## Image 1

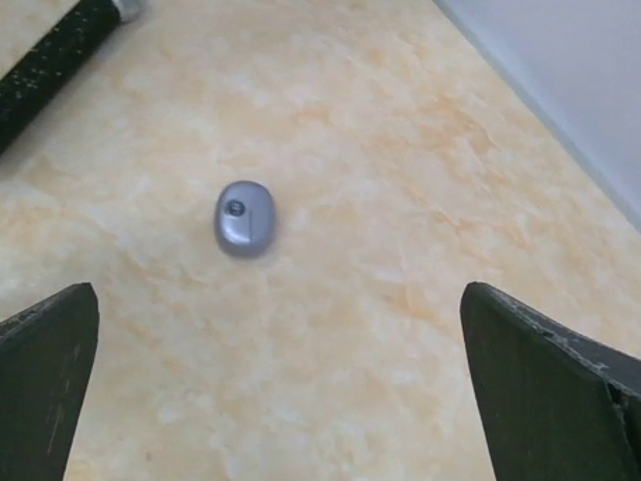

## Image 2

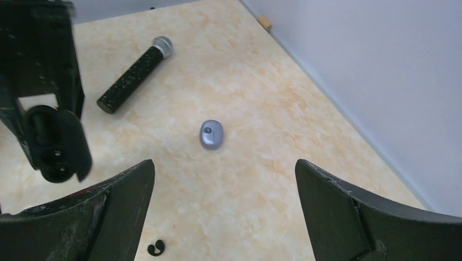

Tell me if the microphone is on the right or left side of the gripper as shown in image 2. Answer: left
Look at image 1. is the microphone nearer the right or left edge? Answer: left
